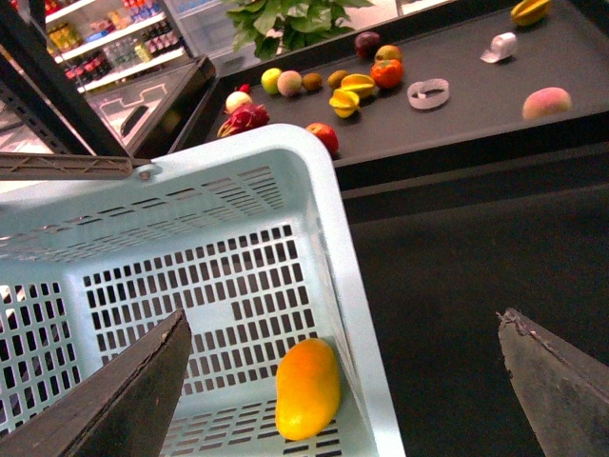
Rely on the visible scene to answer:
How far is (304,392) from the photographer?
355mm

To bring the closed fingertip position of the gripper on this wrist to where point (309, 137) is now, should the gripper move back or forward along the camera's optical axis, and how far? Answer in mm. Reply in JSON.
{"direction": "forward", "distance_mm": 160}

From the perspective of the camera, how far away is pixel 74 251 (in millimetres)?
423

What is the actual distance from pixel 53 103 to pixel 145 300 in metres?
0.492

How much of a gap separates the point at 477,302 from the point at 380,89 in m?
0.735

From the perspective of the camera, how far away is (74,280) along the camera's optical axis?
1.546ft

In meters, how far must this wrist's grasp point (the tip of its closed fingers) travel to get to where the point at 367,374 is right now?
0.164

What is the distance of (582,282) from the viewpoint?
0.533 meters

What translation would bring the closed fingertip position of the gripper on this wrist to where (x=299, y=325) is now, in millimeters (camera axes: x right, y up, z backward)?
(-15, -87, -354)

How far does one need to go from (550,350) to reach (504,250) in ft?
1.940

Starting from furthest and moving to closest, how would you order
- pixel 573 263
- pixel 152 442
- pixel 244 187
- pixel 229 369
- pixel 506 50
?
pixel 506 50 > pixel 573 263 > pixel 229 369 > pixel 244 187 > pixel 152 442

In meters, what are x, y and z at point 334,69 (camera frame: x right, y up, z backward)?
(0.101, 0.567, -1.302)

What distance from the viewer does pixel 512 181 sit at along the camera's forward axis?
0.643 metres

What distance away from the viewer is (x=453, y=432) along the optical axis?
1.532 feet

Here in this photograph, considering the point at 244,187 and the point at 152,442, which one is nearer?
the point at 152,442

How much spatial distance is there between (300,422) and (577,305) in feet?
1.389

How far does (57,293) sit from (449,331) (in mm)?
523

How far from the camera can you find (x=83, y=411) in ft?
0.206

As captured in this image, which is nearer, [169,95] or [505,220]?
[505,220]

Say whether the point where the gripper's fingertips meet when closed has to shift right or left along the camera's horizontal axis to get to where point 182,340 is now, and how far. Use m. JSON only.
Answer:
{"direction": "left", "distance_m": 0.038}

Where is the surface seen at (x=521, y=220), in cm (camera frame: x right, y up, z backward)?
(36.4, 2.2, -63.2)

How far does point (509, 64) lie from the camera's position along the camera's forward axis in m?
0.953

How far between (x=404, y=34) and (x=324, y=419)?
1.266m

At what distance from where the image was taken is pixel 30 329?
16.02 inches

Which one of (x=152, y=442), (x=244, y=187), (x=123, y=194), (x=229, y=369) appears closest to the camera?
(x=152, y=442)

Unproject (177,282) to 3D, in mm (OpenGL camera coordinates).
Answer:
(-157, -60, -464)
